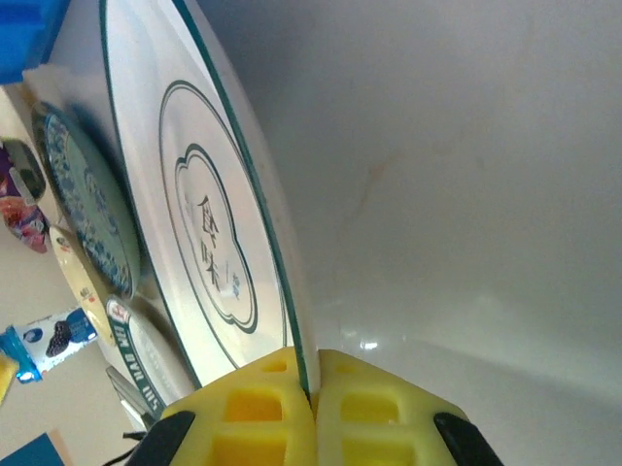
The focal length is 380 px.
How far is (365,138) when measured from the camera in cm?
9.8

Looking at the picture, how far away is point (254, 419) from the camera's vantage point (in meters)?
0.073

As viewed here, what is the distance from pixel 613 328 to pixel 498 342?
0.025 metres

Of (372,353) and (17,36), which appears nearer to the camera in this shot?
(372,353)

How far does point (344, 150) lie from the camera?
0.342ft

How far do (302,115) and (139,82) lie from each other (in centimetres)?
9.0

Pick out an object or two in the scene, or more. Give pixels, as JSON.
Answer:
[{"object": "green-edged white plate", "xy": [209, 243]}]

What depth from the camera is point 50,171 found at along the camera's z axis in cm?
31.9

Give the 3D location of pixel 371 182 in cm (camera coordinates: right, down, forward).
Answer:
(1.7, -1.4, 10.2)

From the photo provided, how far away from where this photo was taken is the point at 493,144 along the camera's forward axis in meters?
0.076

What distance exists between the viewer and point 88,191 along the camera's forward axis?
11.75 inches

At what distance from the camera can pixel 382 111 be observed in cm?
9.1

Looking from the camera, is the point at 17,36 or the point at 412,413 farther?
the point at 17,36

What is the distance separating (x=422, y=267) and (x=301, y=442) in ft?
0.194

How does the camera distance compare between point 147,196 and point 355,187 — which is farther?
point 147,196

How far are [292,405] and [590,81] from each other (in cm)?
7.4

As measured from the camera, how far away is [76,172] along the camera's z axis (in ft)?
0.992

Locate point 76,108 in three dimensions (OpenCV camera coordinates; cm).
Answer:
(-15.7, -8.4, 25.5)
